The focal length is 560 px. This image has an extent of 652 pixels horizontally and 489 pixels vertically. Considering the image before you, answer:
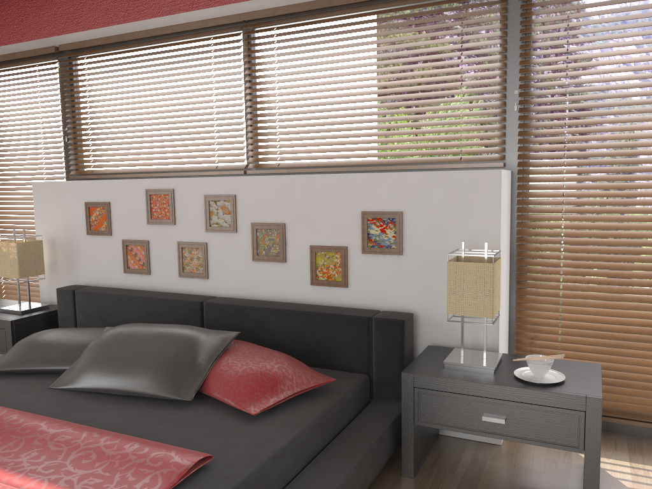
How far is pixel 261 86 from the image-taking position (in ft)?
10.5

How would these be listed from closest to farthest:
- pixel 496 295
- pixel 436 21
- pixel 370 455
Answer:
pixel 370 455 < pixel 496 295 < pixel 436 21

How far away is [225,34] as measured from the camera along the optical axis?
3.28 meters

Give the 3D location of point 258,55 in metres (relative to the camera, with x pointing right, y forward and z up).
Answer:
(-0.38, 3.20, 1.07)

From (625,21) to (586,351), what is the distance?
1447 mm

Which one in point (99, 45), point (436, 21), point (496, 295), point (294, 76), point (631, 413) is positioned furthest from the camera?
point (99, 45)

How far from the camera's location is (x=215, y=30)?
3.24 meters

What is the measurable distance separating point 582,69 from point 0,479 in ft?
8.77

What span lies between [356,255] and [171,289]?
1.16m

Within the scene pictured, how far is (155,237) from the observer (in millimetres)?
3218

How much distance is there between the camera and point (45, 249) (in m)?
3.62

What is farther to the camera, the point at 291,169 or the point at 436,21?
the point at 291,169

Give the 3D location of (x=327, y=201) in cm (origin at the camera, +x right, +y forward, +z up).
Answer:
(1, 273, 21)

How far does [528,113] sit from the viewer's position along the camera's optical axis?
8.53ft

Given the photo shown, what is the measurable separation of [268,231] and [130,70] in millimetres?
1580

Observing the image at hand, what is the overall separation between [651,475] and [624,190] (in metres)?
1.17

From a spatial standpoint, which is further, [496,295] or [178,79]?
[178,79]

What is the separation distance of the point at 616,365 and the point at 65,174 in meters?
3.56

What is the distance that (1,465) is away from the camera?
5.52 feet

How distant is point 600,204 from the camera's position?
247cm

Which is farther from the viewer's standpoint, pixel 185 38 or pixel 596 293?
pixel 185 38

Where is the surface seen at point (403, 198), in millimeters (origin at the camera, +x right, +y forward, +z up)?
(352, 2568, 210)

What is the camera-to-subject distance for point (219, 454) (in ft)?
5.84
